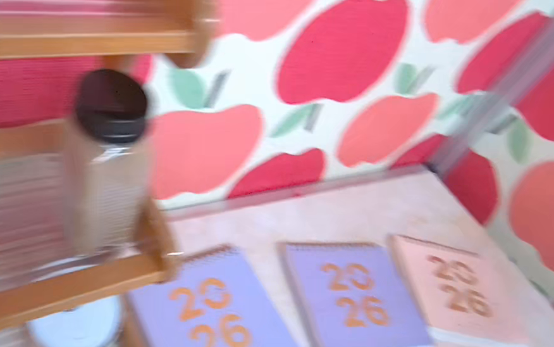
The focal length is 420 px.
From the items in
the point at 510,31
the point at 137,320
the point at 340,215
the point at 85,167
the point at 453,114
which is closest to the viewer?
the point at 85,167

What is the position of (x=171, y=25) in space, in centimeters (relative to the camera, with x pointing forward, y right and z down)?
(21.3, -5.4, -6.8)

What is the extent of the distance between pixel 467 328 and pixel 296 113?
0.332 m

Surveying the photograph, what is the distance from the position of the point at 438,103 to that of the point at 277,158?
0.292 meters

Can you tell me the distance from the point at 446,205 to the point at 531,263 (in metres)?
0.170

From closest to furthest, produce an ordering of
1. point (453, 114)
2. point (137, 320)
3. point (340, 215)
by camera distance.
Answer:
1. point (137, 320)
2. point (340, 215)
3. point (453, 114)

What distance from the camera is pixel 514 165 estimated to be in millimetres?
809

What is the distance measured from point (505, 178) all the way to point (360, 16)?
1.480 ft

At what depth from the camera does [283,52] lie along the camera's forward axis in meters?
0.479

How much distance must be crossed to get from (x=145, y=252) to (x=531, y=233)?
2.359 feet

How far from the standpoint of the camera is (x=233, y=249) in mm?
498

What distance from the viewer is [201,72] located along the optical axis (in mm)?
430

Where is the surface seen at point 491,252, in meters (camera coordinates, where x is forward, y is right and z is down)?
(0.730, 0.312, 0.118)

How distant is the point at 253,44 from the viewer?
44.8 centimetres

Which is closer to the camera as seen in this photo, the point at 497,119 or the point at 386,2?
the point at 386,2

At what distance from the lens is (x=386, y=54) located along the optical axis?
1.925 ft

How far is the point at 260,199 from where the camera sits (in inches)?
23.84

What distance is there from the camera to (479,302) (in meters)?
0.630

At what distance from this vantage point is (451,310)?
0.599m

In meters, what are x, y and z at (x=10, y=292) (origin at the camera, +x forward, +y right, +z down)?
(0.209, -0.151, 0.062)

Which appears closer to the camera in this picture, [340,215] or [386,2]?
[386,2]

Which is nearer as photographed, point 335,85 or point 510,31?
point 335,85

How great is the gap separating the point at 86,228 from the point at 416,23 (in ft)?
1.557
